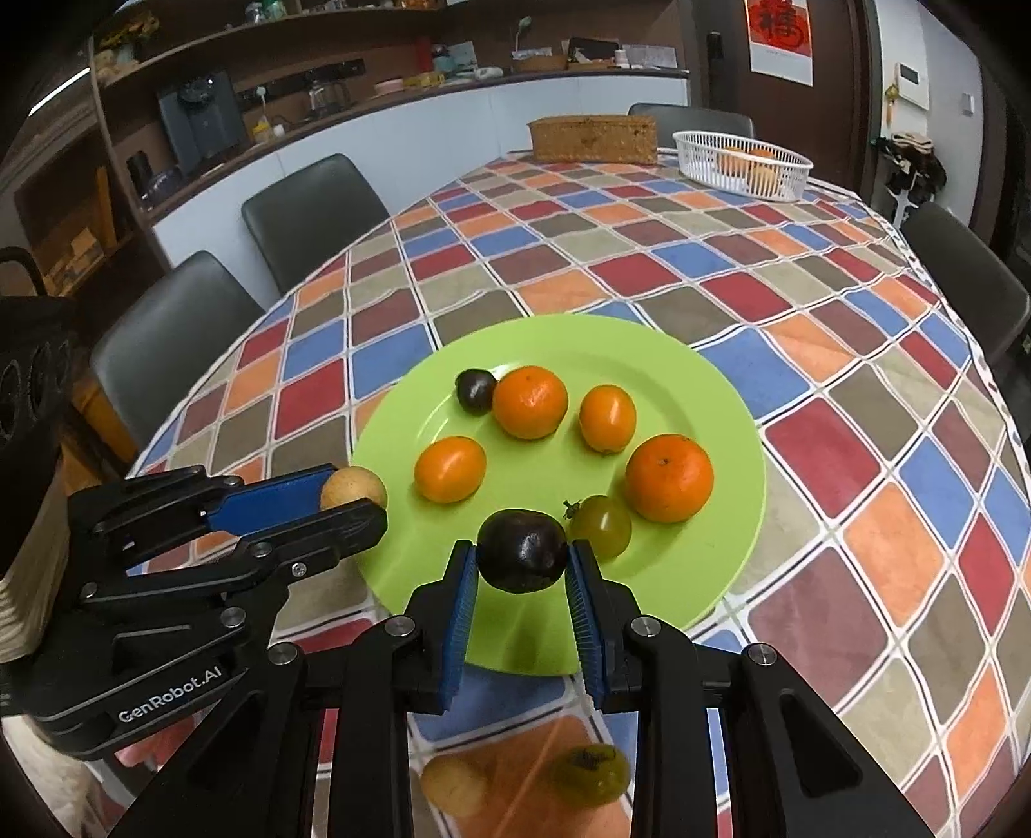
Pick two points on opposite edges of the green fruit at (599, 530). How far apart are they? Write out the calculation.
Actual span: about 2.9 cm
Edges: (593, 496), (606, 561)
Span in the image = sqrt((606 - 593)^2 + (561 - 496)^2) = 66 px
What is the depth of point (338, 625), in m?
0.172
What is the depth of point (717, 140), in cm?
54.7
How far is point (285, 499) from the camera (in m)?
0.137
